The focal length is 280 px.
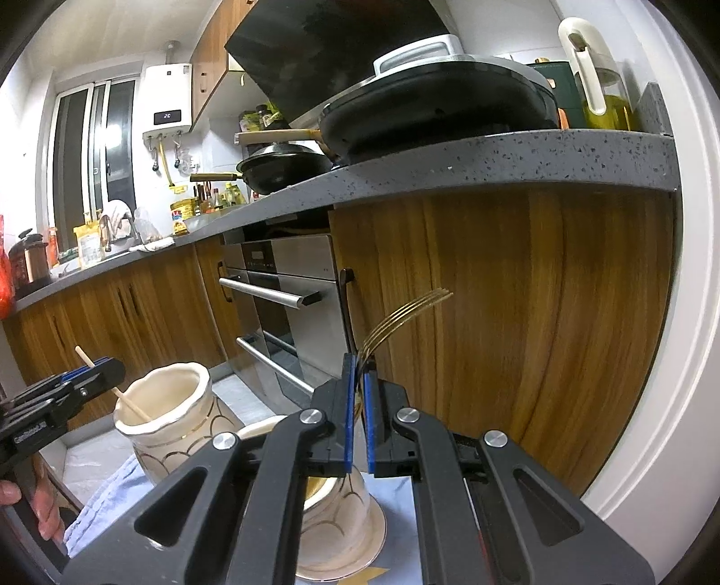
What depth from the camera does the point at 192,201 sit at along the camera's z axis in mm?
1402

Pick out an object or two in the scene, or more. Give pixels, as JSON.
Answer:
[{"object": "upright fork", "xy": [405, 315]}]

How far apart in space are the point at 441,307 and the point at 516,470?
0.267m

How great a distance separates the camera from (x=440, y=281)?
11.96 inches

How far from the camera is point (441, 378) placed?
34.5 cm

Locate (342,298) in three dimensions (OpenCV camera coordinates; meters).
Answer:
(-0.023, 0.005, 0.433)

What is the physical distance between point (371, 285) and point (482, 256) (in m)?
0.171

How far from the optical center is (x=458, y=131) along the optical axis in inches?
8.47

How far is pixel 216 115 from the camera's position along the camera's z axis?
50.81 inches

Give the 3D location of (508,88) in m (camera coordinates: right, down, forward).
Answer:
(0.141, -0.192, 0.175)

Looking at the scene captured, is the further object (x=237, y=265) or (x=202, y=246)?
(x=202, y=246)

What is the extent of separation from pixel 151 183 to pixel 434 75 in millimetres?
1886

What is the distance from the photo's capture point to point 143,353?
1.014 m

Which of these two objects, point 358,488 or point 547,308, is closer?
point 358,488

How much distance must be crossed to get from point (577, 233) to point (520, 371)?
15.7 cm

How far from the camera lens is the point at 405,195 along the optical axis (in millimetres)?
291

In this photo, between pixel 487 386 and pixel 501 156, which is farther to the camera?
pixel 487 386

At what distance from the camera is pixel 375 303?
0.393 m
